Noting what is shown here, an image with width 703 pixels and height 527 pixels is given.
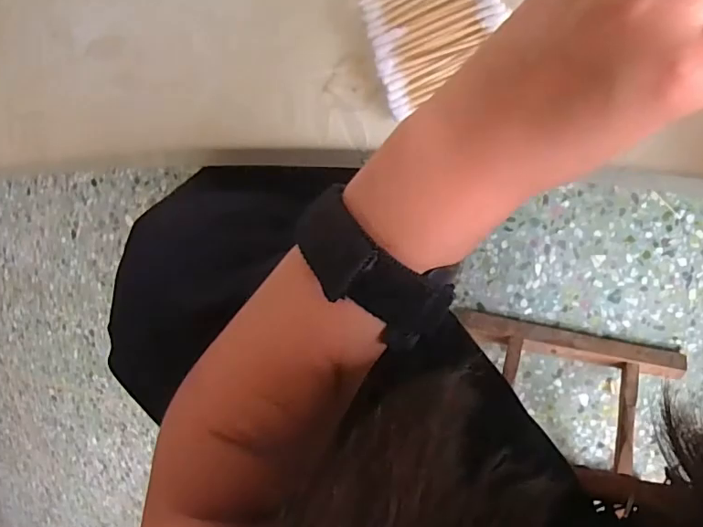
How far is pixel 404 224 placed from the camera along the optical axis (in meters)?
0.180

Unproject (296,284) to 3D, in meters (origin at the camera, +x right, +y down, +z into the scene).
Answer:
(-0.021, 0.008, 0.208)

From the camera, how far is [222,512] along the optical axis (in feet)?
0.712

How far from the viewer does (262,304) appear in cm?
21.7

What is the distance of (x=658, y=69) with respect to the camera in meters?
0.118

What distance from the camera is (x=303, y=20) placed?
30.5 centimetres

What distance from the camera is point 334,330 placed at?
0.659 feet

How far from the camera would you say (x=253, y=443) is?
0.211m

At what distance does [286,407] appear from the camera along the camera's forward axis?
8.14 inches

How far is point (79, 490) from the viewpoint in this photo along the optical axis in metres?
1.241
